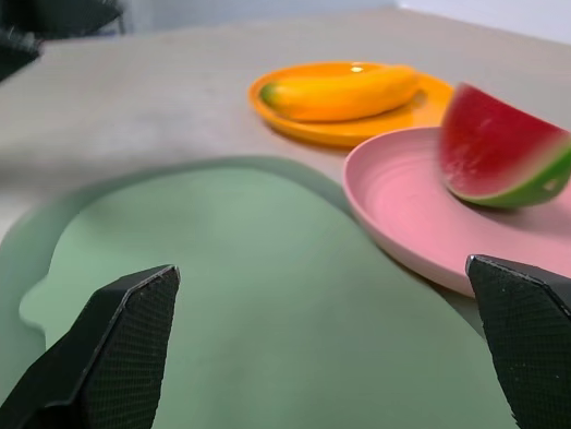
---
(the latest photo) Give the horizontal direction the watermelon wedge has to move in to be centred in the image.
left
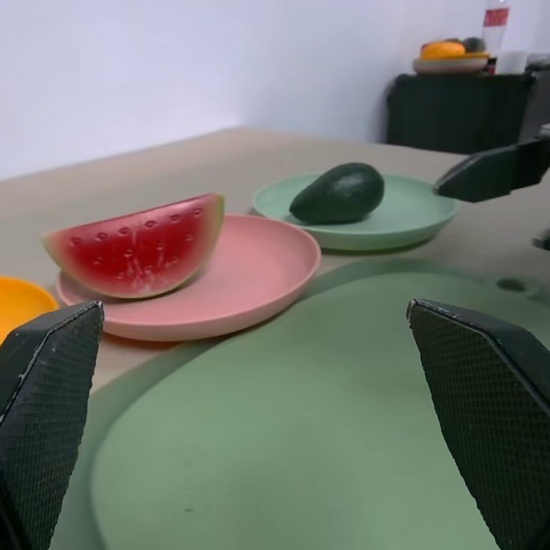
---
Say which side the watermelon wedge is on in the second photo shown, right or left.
left
